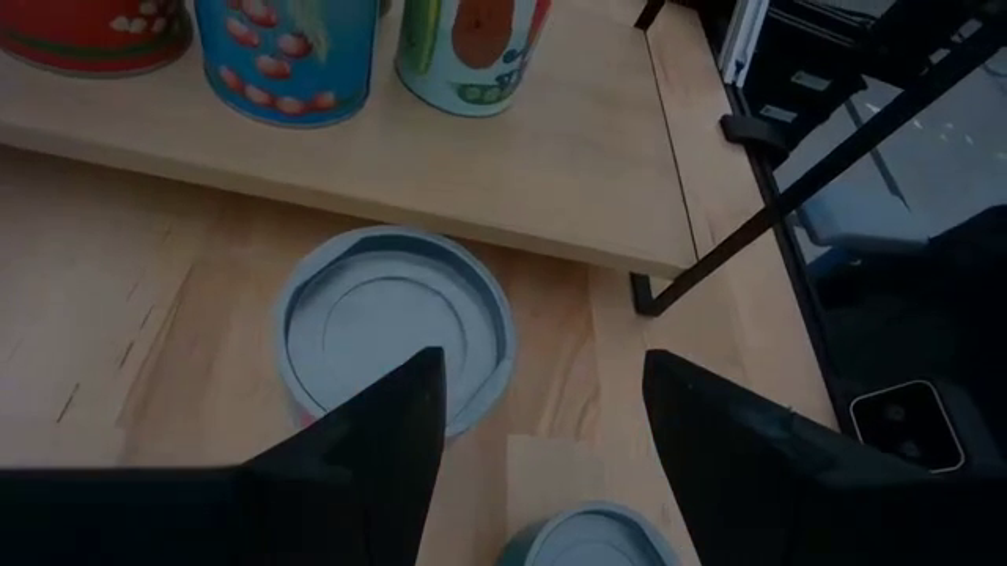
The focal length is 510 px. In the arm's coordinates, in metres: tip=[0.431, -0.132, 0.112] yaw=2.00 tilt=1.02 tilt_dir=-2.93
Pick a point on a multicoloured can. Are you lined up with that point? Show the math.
Multicoloured can: pixel (74, 36)
Where the gripper would land if it went straight down: (437, 502)
Gap right in the image ≈ -0.157 m
Gap up in the image ≈ 0.126 m
Image right, in the arm's axes = (cos(yaw), sin(yaw)) = (cos(2.00), sin(2.00)) = (-0.416, 0.909)
Image up, in the arm's axes = (-sin(yaw), cos(yaw)) = (-0.909, -0.416)
Move = gap right · image right + gap up · image up = -0.157 · (-0.416, 0.909) + 0.126 · (-0.909, -0.416) = (-0.049, -0.195) m
New position = tip + move = (0.431, -0.132) + (-0.049, -0.195) = (0.382, -0.327) m
Length of the move = √((-0.049)² + (-0.195)²) = 0.201 m
Lined up (within 0.02 m)? 0.201 ≥ 0.02, so no
